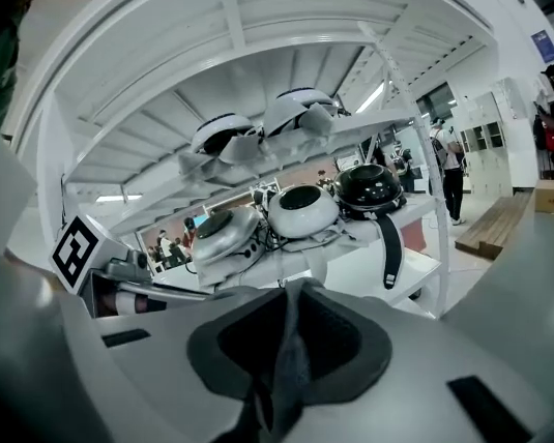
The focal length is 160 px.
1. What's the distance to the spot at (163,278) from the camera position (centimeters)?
94.4 centimeters
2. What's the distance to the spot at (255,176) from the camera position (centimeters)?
99.8 centimeters
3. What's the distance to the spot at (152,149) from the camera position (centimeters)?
85.8 centimeters
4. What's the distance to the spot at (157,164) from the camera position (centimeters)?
103.8 centimeters
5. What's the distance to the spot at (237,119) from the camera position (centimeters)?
50.4 centimeters
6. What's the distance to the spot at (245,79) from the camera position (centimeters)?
58.1 centimeters
